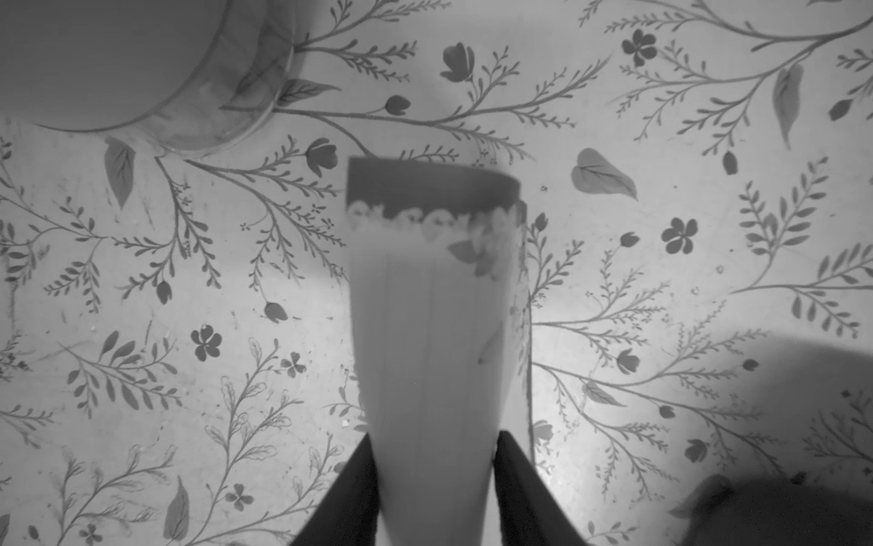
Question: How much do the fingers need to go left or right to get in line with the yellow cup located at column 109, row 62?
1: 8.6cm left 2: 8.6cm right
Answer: 1

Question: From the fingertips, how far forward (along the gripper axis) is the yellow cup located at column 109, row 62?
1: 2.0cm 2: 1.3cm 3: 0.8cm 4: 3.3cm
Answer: 4

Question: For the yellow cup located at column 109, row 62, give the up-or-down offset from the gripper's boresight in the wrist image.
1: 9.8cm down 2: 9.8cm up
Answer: 2

